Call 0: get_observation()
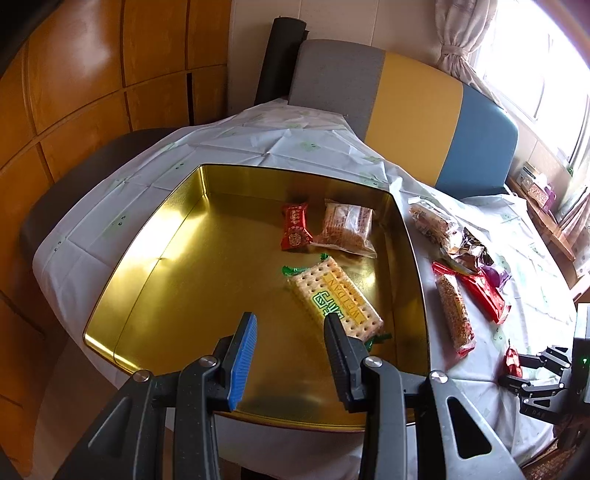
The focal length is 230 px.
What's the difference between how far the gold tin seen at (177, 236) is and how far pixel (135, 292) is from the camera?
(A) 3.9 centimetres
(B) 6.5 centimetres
(B)
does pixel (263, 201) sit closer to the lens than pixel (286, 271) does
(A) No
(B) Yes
(A)
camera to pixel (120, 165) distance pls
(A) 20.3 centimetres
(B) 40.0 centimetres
(B)
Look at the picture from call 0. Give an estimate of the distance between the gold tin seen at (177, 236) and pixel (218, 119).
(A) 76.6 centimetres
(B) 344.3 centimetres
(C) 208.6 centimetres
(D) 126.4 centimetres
(D)
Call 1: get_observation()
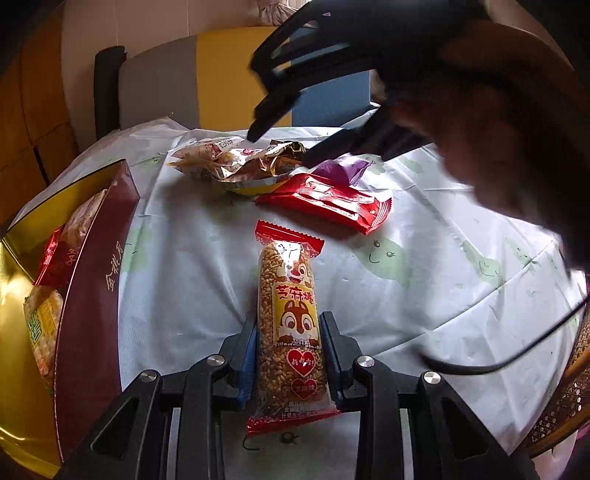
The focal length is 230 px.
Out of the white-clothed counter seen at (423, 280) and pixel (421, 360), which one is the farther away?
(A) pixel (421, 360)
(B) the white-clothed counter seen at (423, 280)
(B)
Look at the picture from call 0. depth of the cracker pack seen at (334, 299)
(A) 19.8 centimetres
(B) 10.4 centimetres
(A)
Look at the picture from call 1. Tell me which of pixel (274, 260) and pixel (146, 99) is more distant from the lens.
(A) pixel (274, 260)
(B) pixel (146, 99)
(B)
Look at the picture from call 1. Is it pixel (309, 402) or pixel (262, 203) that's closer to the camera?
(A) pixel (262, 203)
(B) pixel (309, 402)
(B)
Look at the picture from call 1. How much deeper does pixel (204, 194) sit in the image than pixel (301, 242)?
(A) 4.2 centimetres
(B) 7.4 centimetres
(B)
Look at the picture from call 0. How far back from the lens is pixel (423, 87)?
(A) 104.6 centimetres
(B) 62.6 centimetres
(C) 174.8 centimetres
(B)
